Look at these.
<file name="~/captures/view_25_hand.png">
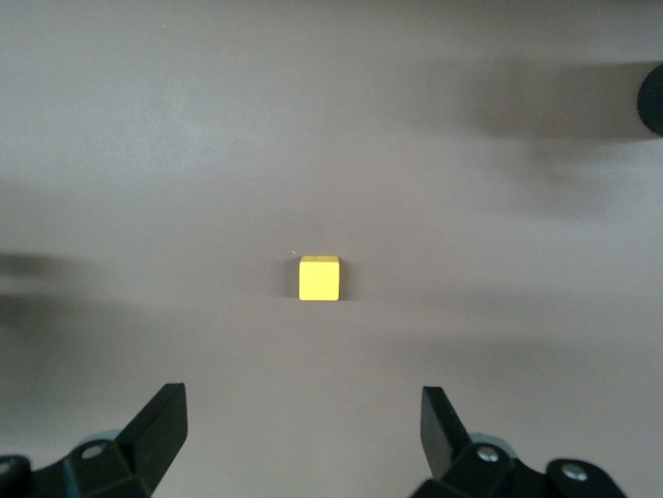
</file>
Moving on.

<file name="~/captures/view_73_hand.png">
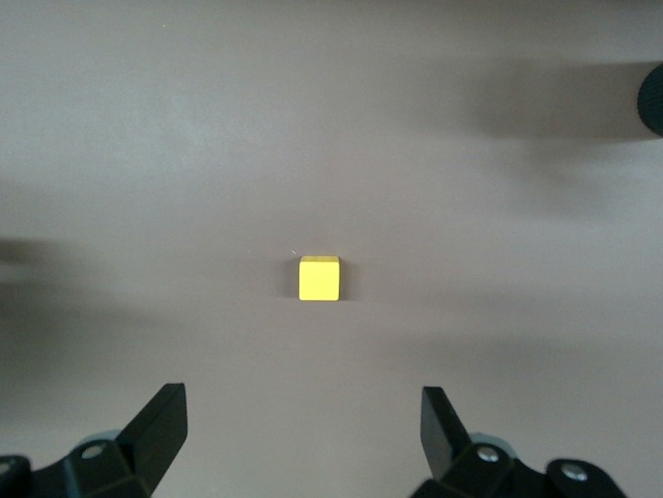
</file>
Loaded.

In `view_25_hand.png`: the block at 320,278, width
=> ~52 millimeters
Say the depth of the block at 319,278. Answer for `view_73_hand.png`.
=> ~504 millimeters
